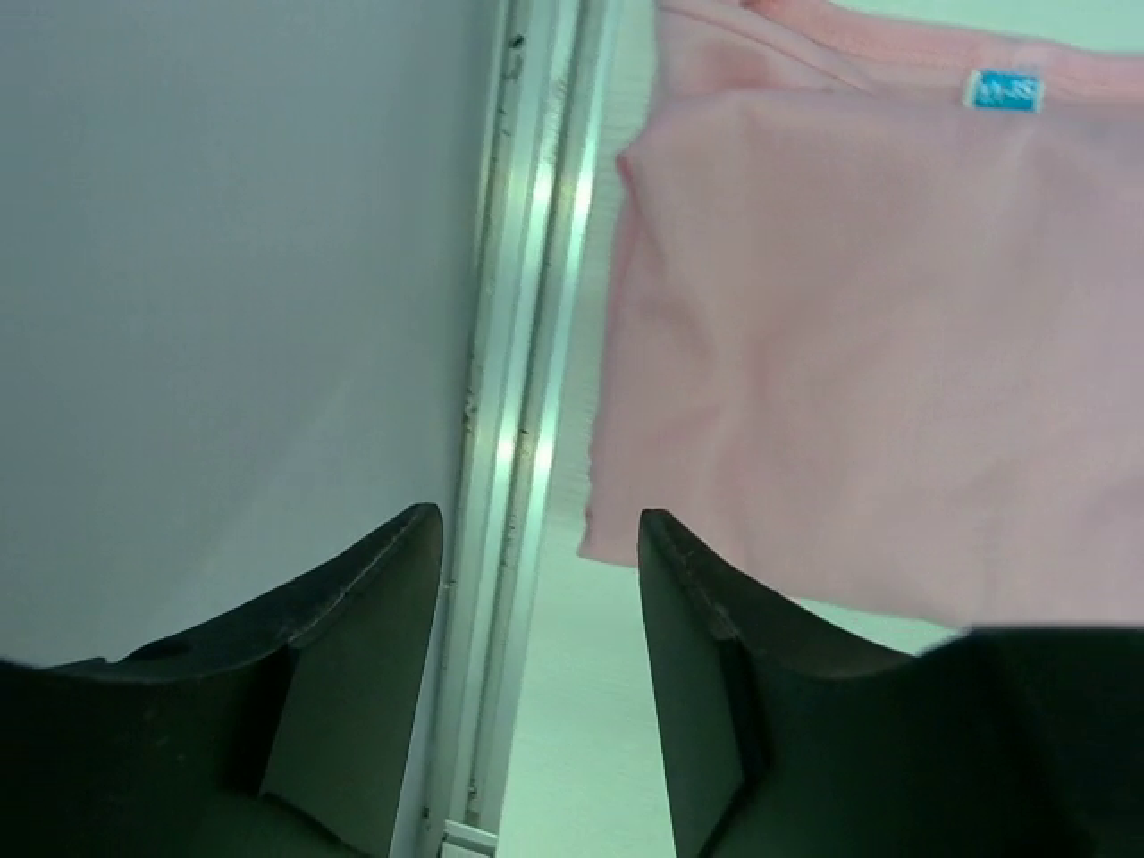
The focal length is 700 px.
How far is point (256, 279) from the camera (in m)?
0.181
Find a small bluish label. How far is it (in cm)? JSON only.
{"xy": [994, 90], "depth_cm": 23.7}
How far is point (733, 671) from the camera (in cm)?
6.8
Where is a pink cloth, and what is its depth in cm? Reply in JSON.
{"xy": [876, 356], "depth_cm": 27.0}
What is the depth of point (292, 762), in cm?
6.9
